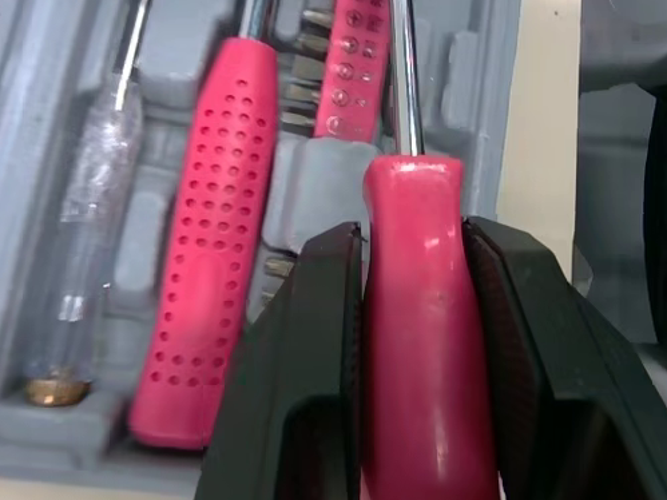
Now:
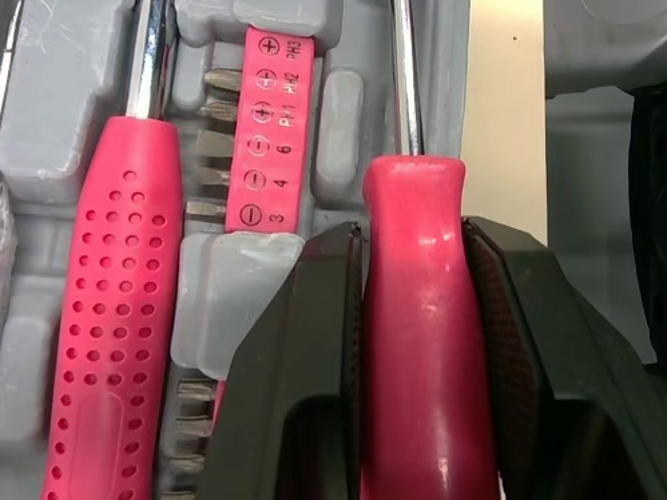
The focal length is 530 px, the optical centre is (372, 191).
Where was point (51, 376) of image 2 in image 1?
[166, 240]
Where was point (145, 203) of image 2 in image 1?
[252, 107]
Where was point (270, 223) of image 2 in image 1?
[352, 133]
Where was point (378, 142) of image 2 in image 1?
[441, 83]
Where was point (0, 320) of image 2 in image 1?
[128, 192]
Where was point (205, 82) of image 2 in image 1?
[302, 18]
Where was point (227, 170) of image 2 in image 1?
[318, 89]
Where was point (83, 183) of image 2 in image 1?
[202, 88]
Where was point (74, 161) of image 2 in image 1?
[198, 68]
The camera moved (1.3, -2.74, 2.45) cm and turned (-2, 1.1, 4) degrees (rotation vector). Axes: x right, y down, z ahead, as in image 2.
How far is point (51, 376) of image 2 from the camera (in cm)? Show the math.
In image 1: (166, 240)
Lens distortion: small
Corrected for the turn = (166, 240) rotated by (2, -1.1, -4) degrees = (158, 236)
Shift in y = 236 − 376 = -140 px
Pixels from centre = 236 − 191 = 45 px
Depth = (focal length × move down − pixels from centre × move ahead) ÷ shift = (530 × (-2.74) − 45 × 2.45) ÷ (-140) = (-1452.2 − 110.25) ÷ (-140) = -1562.45 ÷ (-140) = 11.2 cm
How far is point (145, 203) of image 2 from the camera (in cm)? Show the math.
In image 1: (252, 107)
Lens distortion: small
Corrected for the turn = (252, 107) rotated by (2, -1.1, -4) degrees = (234, 97)
Shift in y = 97 − 203 = -106 px
Pixels from centre = 97 − 191 = -94 px
Depth = (focal length × move down − pixels from centre × move ahead) ÷ shift = (530 × (-2.74) − (-94) × 2.45) ÷ (-106) = (-1452.2 − (-230.3)) ÷ (-106) = -1221.9 ÷ (-106) = 11.5 cm
